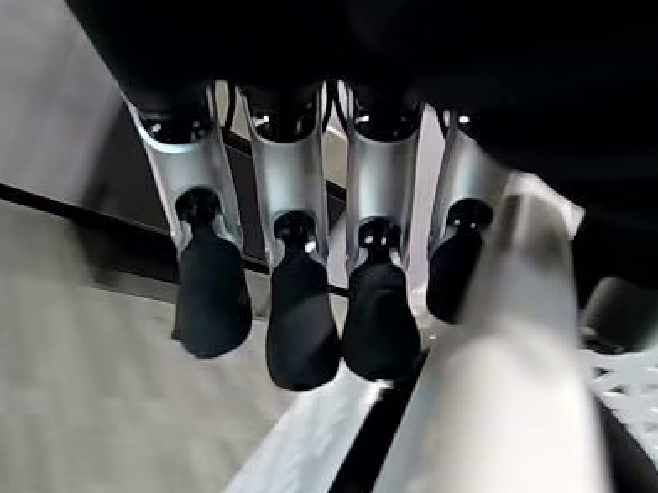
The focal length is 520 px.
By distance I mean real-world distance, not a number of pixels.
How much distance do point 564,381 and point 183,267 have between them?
0.253ft

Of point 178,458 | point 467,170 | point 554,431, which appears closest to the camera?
point 554,431

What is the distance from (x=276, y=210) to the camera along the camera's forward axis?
0.388 feet

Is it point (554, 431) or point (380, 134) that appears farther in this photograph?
point (380, 134)

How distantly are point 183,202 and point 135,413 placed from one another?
3.422 feet

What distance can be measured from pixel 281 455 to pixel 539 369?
0.081 m

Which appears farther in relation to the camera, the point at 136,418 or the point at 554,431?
the point at 136,418

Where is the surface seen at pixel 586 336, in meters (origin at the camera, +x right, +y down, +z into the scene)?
(0.050, 0.017, 0.099)

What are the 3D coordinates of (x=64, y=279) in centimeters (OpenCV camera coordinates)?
(-64.4, 8.3, 130.4)

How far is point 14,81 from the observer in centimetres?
142.3

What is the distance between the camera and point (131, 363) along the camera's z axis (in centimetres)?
115.3

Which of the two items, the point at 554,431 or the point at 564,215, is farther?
the point at 564,215

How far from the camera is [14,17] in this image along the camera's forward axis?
1357mm

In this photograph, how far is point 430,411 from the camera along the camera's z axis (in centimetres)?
8.3

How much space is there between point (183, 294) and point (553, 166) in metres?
0.075

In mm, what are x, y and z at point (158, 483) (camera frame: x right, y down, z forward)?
(-304, 424, 914)

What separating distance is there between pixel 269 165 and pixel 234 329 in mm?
35

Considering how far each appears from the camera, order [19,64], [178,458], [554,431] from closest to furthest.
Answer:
[554,431] < [178,458] < [19,64]

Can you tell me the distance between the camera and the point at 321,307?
4.59 inches

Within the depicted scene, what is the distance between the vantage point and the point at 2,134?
57.82 inches

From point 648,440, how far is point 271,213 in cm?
18.3

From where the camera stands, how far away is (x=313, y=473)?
12.3 centimetres

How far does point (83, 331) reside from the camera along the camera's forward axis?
3.835 ft
